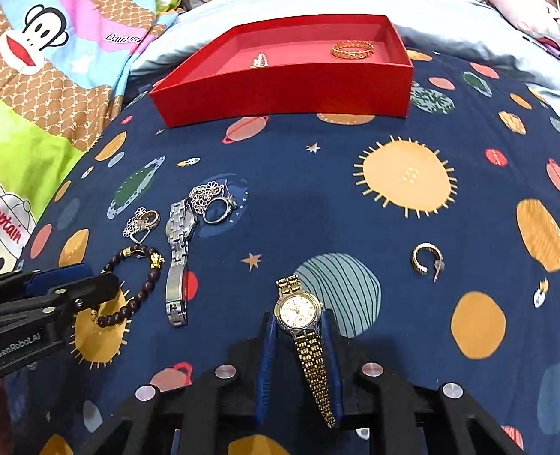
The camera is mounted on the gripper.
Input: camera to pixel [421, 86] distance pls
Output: Roughly 8.8 in
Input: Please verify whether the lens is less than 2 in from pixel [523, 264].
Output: No
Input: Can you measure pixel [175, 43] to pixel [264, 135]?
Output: Roughly 16.3 in
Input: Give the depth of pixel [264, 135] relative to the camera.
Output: Roughly 8.3 in
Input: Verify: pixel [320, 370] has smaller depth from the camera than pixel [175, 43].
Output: Yes
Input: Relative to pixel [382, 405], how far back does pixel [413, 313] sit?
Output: Roughly 2.4 in
